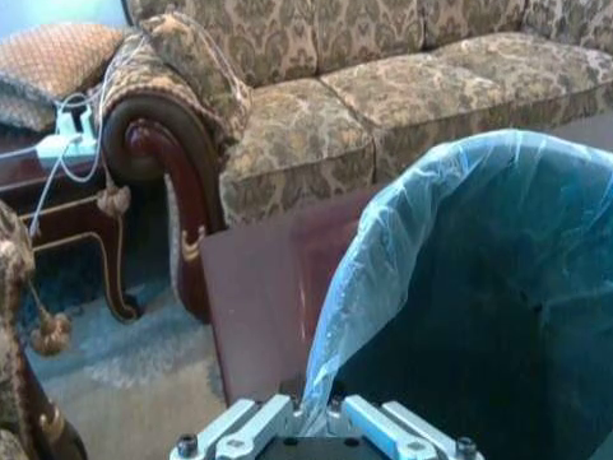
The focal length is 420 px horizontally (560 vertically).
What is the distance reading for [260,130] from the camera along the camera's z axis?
1407 millimetres

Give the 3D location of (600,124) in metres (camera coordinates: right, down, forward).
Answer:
(0.786, -0.211, 1.133)

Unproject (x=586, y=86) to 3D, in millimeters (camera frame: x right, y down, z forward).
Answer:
(1028, -395, 1559)

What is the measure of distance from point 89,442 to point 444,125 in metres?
1.35

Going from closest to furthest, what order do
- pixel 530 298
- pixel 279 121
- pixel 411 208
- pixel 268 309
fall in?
1. pixel 411 208
2. pixel 530 298
3. pixel 268 309
4. pixel 279 121

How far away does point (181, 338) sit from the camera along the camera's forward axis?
1.43 m

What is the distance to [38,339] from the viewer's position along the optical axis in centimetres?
94.0

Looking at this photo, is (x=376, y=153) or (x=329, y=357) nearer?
(x=329, y=357)

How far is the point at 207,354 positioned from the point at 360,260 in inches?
49.37

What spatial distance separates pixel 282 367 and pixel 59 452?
621mm

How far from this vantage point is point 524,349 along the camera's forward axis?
0.957 feet

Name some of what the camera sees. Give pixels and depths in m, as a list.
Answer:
- power strip (70, 148): 1.249 m

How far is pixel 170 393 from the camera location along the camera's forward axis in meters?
1.27

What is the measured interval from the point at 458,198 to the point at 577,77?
65.35 inches

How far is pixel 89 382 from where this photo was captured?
4.347 ft

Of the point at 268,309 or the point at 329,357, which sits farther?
the point at 268,309

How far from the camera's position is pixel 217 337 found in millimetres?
696

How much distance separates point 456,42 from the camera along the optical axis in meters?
1.97
